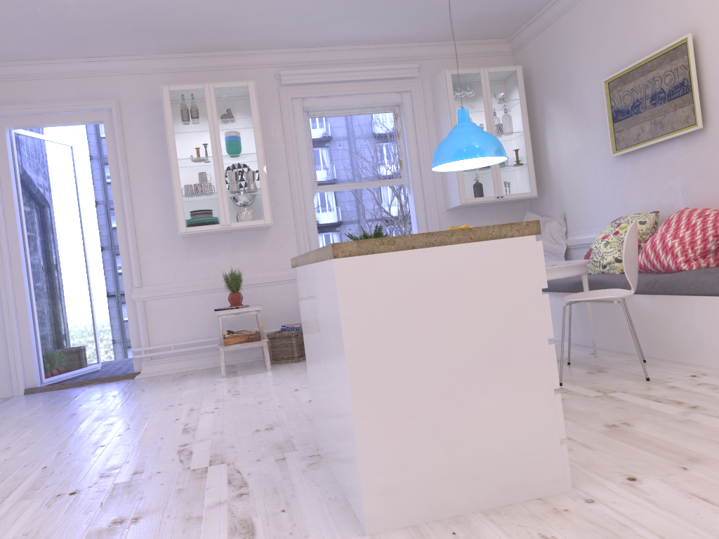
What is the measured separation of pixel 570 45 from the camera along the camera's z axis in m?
5.52

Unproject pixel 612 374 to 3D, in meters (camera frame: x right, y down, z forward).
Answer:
(1.41, 0.58, 3.46)

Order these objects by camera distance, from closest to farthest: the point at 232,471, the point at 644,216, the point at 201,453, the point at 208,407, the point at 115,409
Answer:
the point at 232,471
the point at 201,453
the point at 208,407
the point at 115,409
the point at 644,216

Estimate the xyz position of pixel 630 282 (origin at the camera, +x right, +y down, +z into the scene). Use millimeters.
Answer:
(1455, 70, 3339)

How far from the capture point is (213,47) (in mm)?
5726

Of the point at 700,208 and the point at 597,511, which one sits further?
the point at 700,208

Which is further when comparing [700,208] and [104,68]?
[104,68]

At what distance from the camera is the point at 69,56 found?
5525 mm

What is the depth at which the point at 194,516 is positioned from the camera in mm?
2088

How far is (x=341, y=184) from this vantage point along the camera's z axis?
20.6ft

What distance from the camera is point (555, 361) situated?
1915 mm

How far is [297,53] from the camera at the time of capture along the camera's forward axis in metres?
6.04

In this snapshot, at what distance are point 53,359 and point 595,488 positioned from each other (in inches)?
214

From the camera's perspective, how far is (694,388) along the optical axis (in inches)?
116

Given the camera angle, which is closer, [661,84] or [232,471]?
[232,471]

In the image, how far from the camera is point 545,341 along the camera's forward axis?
1910 mm

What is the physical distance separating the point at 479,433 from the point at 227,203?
4109 millimetres

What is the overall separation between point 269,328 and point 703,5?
430 centimetres

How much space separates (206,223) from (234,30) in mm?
1692

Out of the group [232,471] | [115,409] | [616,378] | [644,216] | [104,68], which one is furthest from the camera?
[104,68]

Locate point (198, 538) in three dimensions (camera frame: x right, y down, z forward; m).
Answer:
(-0.49, 0.82, 1.90)

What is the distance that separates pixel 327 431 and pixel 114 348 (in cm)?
728

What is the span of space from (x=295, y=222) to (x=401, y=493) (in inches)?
174
